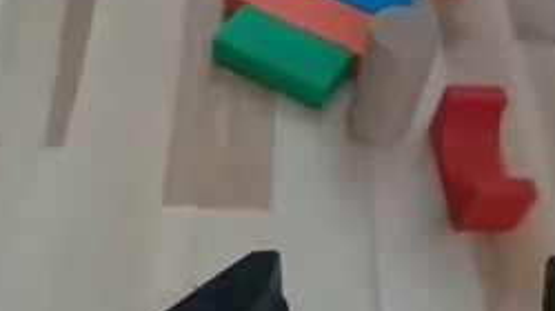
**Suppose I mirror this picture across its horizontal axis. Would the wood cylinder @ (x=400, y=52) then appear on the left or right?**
right

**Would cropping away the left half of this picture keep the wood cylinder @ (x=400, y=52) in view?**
yes

